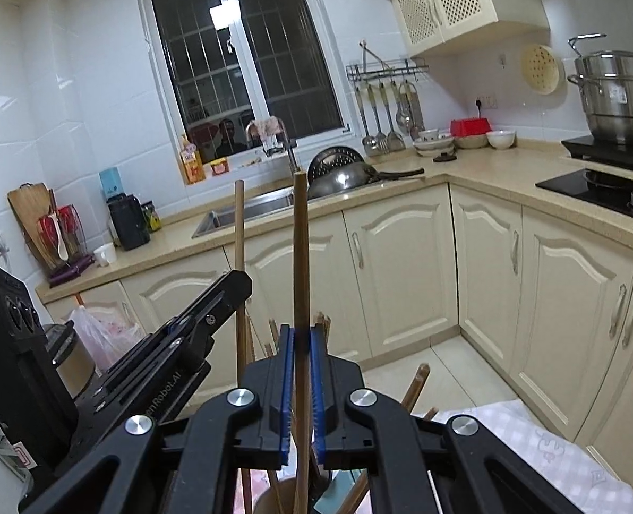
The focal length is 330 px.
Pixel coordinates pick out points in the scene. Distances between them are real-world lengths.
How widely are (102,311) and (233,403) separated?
50.00 inches

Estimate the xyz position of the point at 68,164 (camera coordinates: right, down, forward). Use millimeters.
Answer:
(-1160, -434, 1174)

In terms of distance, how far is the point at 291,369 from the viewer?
9.3 centimetres

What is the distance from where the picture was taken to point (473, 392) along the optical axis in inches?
43.72

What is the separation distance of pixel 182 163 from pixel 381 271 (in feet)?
3.537

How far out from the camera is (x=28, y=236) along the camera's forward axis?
962 mm

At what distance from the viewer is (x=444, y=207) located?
46.12 inches

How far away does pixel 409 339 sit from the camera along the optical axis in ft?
4.471

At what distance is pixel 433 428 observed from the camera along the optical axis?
7.2 cm

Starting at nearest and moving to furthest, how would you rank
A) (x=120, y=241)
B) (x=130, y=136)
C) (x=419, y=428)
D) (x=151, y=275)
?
(x=419, y=428) → (x=151, y=275) → (x=120, y=241) → (x=130, y=136)

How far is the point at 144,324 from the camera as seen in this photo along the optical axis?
44.00 inches

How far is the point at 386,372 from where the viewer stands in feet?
4.452

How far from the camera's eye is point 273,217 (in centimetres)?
110.1

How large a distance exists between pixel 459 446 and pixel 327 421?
0.033 m

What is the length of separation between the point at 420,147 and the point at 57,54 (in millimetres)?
1929

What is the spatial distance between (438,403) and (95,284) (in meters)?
1.397

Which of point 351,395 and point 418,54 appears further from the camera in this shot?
point 418,54

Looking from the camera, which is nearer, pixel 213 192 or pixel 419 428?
pixel 419 428

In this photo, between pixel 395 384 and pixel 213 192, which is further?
pixel 213 192

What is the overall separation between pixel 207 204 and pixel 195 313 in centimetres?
150.4

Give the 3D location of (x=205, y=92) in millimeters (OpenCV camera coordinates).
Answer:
(-558, -841, 1455)

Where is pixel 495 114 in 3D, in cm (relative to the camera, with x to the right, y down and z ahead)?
(93.4, -73.0, 140.2)

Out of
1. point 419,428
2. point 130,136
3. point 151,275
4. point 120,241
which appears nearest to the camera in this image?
point 419,428
